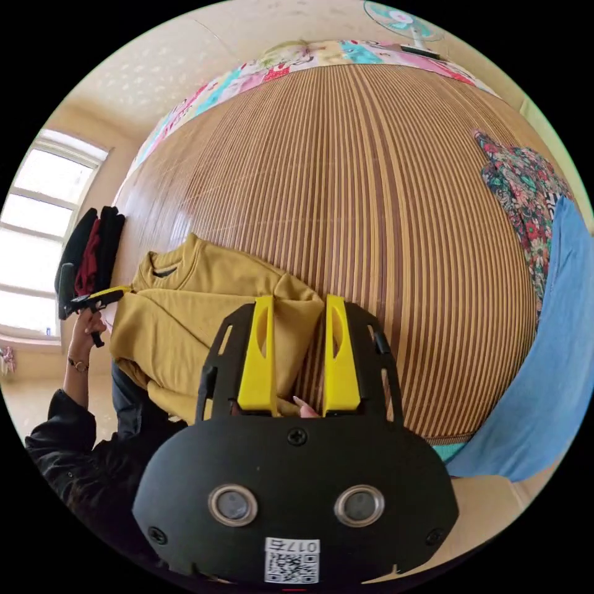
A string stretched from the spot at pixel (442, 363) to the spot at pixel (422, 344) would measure 3 cm.
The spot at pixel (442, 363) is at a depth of 12 cm.
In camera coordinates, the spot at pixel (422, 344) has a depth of 12 cm.
